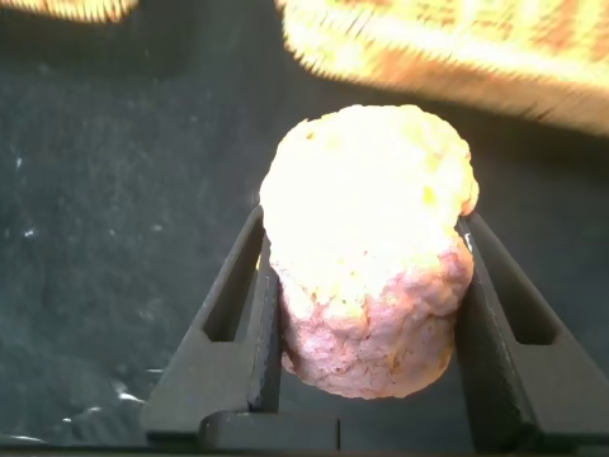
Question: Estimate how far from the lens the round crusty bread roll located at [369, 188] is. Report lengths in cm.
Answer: 8.8 centimeters

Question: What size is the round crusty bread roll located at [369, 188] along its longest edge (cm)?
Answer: 6.9 centimeters

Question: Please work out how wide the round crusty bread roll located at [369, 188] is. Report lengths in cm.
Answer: 4.3 centimeters

